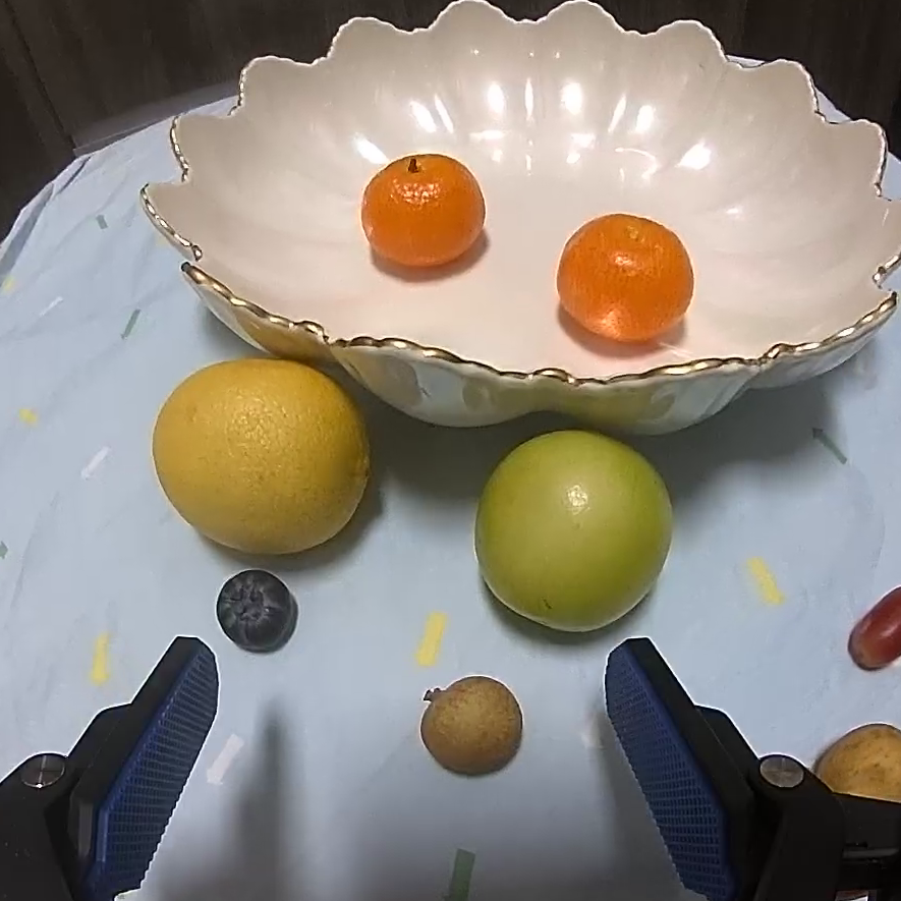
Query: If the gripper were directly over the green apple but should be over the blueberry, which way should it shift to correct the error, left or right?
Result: Left
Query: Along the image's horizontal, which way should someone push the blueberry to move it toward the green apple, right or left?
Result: Right
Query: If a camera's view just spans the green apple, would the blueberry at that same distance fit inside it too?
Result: Yes
